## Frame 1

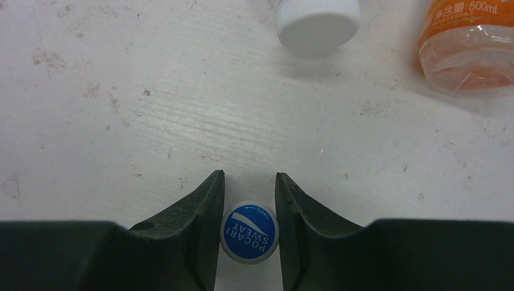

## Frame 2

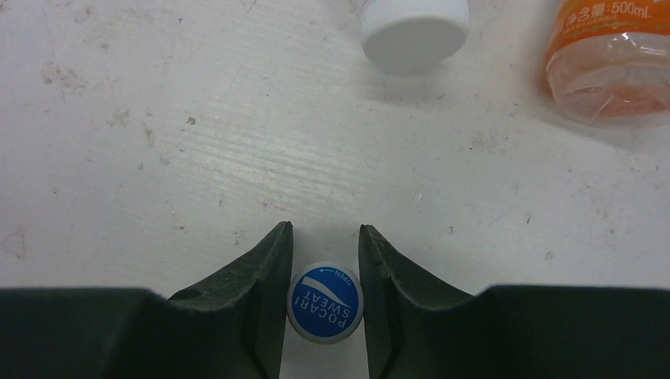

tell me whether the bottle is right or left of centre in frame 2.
right
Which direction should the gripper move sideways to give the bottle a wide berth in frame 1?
left
